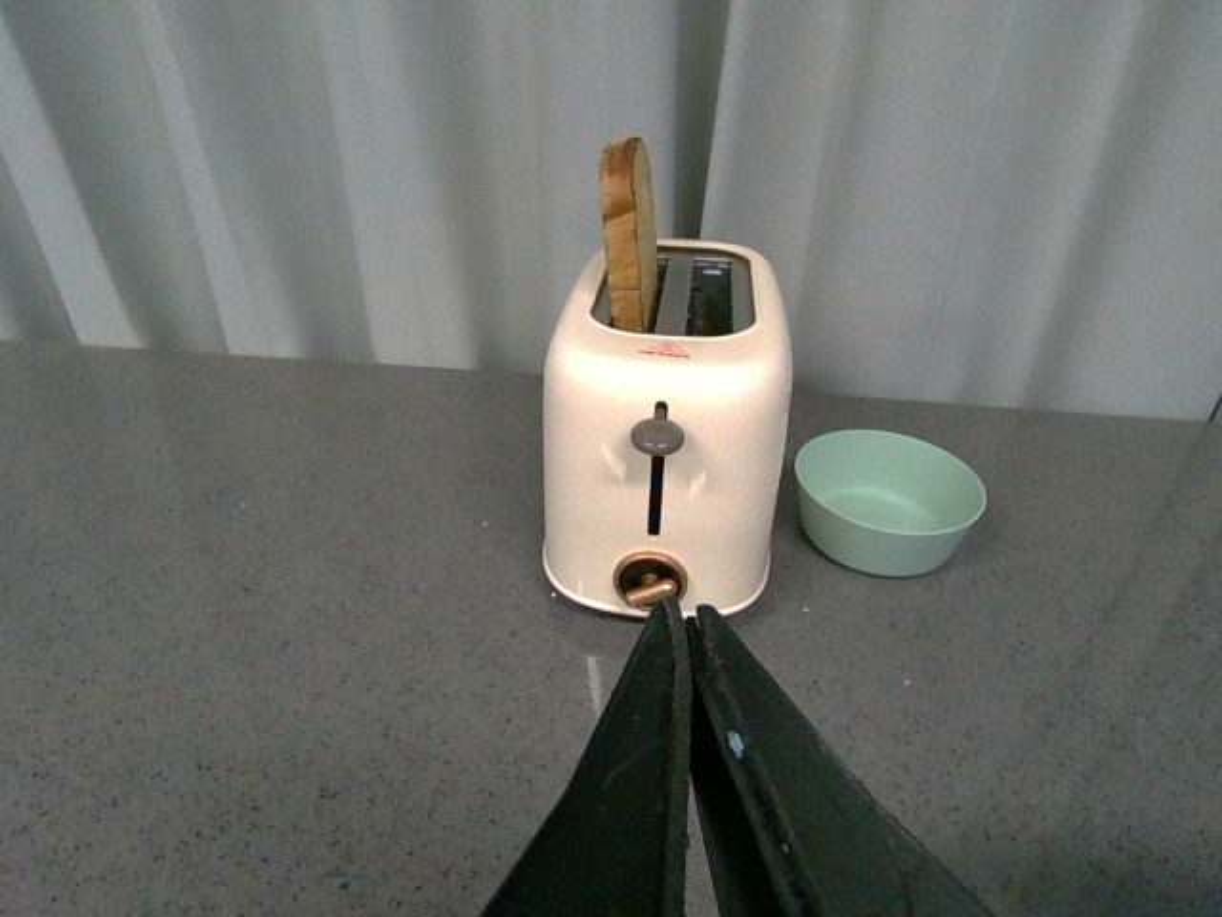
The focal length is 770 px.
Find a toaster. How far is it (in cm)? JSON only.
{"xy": [663, 419], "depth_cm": 34.7}
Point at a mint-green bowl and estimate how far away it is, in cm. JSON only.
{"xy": [888, 501], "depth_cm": 54.7}
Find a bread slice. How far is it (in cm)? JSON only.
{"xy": [631, 230], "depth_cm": 38.7}
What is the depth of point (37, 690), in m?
0.390
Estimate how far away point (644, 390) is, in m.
0.350
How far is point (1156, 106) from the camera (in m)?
0.543
